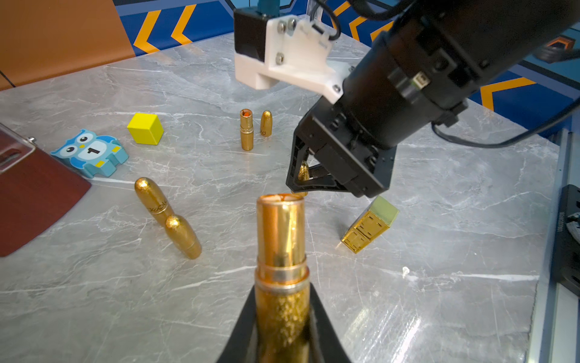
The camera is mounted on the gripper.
* **nearer the camera, the lipstick tube at (280, 232) or the spot at (203, 281):** The lipstick tube at (280, 232).
* **nearer the camera, the spot at (76, 196) or the spot at (400, 98):** The spot at (400, 98).
* **nearer the camera, the spot at (365, 73) or the spot at (267, 159):** The spot at (365, 73).
* **nearer the camera, the spot at (522, 286) or the spot at (401, 28):** The spot at (401, 28).
* **3D dist the spot at (400, 98) to the lipstick tube at (280, 232):** 0.098m.
